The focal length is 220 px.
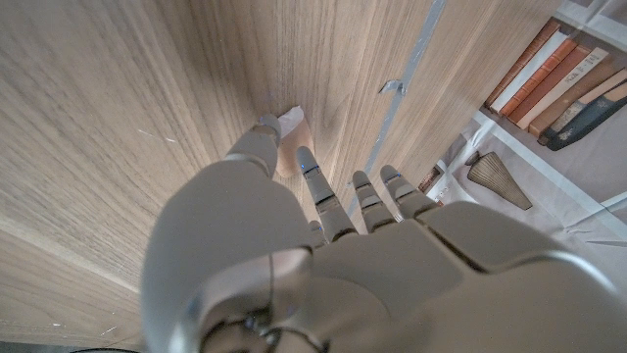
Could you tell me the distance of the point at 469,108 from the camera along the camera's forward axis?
399 millimetres

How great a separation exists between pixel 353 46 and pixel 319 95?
1.76 inches

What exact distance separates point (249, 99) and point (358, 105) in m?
0.123

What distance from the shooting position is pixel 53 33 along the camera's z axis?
0.098 m

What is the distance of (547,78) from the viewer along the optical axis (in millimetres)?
340

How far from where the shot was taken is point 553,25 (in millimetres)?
316

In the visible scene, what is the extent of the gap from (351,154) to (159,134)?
0.222 metres

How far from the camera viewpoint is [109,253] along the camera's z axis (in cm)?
20.8

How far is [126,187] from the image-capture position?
0.169 m

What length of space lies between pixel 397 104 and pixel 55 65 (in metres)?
0.290

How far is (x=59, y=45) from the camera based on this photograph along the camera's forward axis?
0.101 metres

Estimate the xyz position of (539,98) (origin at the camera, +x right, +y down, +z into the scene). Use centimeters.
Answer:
(37.5, -12.5, 35.5)

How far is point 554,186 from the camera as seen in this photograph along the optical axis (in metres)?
0.378

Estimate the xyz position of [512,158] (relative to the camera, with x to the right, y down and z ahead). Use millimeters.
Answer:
(391, -42, 417)

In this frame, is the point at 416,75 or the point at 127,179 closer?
the point at 127,179

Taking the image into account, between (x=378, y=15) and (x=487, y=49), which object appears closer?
(x=378, y=15)

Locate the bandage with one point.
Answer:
(292, 139)

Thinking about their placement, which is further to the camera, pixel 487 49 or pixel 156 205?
pixel 487 49
